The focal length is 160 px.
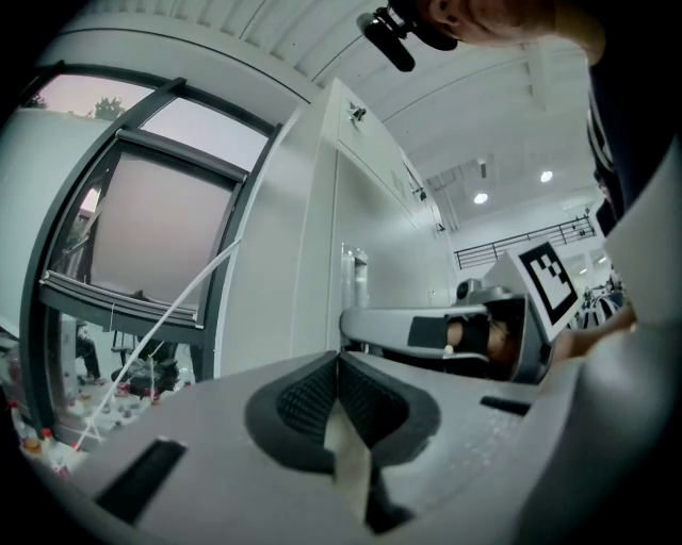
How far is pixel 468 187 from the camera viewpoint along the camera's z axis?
3.860 metres

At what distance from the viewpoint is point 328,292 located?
5.07 inches

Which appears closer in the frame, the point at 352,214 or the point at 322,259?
the point at 322,259

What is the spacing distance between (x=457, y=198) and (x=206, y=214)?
626.7 centimetres

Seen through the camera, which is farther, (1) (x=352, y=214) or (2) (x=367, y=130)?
(2) (x=367, y=130)

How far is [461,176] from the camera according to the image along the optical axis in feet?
11.691

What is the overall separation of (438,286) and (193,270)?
3.350ft

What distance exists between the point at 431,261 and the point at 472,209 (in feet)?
21.470

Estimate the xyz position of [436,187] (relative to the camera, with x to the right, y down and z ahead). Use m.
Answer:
(2.912, -2.540, 4.088)

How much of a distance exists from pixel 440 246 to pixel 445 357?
64.5cm

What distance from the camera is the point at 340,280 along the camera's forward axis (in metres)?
0.141

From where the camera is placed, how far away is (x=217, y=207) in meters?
0.720

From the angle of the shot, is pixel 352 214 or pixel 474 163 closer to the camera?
pixel 352 214

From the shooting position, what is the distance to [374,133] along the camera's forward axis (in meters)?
0.348

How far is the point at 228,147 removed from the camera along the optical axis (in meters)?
0.766

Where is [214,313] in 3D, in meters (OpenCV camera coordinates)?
(-0.508, 0.169, 0.549)

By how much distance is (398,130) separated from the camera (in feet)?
4.076

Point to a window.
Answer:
(159,233)
